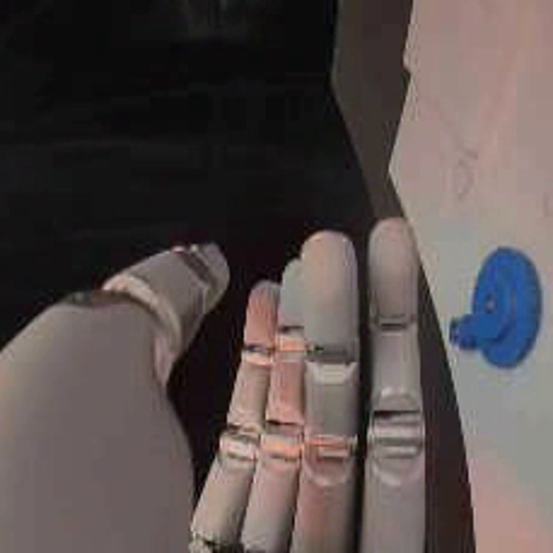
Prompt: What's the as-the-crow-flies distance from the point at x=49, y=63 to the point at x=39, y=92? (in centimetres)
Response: 15.6 centimetres.

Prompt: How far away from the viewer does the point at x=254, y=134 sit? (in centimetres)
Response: 106.4 centimetres.

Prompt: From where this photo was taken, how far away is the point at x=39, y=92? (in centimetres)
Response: 117.2 centimetres.

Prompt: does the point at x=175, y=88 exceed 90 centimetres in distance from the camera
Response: Yes.

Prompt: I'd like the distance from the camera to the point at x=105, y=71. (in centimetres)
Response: 111.5 centimetres.

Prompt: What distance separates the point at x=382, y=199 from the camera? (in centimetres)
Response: 49.1 centimetres.

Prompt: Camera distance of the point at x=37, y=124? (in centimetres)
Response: 126.6 centimetres.

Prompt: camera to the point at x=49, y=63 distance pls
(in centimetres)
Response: 108.6 centimetres.

